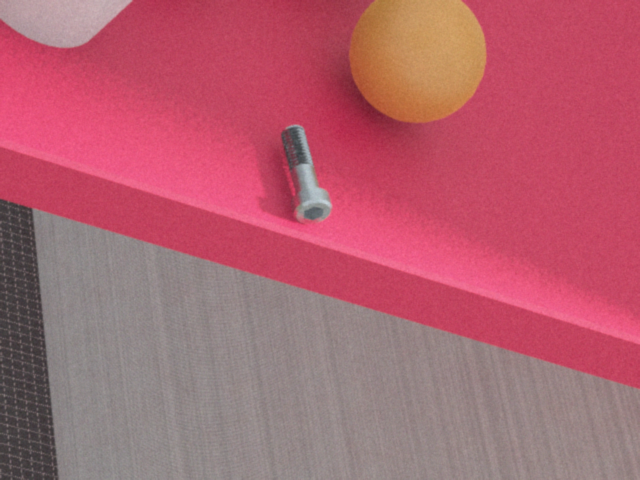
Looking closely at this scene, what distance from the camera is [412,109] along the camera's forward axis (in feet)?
3.59

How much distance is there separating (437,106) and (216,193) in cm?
11.7

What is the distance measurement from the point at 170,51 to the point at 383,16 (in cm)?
9.1

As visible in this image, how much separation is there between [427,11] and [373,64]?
0.03 metres

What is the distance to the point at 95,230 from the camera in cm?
197.7

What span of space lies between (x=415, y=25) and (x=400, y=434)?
0.53 m

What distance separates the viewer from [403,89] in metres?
1.09

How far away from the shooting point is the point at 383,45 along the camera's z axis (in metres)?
1.09

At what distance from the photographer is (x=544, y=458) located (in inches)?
56.99

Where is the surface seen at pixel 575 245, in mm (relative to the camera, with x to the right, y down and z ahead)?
(109, 2, 1144)

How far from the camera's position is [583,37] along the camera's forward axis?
125.0 centimetres

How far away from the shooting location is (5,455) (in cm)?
190.7

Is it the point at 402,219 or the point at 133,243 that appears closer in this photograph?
the point at 402,219

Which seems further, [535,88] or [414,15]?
[535,88]

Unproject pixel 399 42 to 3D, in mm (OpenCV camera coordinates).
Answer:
(32, -80, 1083)

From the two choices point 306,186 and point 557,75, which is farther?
point 557,75

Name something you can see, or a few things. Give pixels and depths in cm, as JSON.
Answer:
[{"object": "ball", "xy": [417, 57], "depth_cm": 108.2}]

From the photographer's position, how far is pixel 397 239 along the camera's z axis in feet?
3.53
